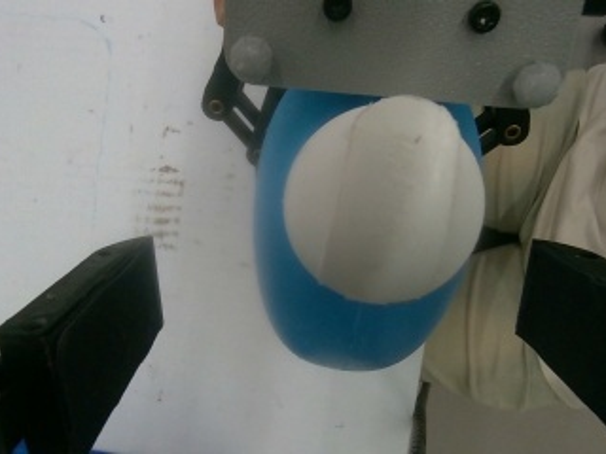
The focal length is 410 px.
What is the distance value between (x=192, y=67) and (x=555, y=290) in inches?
13.14

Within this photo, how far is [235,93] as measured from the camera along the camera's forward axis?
133 mm

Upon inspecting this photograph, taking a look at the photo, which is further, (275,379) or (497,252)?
(497,252)

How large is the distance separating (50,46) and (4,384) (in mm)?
382

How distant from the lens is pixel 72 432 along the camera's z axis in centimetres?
6.5

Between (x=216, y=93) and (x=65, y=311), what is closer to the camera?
(x=65, y=311)

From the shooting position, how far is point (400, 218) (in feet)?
0.230

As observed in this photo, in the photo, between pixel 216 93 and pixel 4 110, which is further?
pixel 4 110

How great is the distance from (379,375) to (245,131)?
0.276 metres

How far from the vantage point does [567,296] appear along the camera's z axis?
0.266 ft

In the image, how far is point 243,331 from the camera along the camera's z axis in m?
0.354

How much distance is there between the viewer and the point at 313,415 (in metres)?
0.355

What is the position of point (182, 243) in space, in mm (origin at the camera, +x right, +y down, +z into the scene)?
(-104, 14, 353)

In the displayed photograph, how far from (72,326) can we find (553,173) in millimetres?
479

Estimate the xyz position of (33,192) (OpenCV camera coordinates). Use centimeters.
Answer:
(-23.9, -3.1, 35.6)

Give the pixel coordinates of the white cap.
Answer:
(383, 199)

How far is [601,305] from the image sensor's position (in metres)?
0.073

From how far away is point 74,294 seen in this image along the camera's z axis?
7.0cm
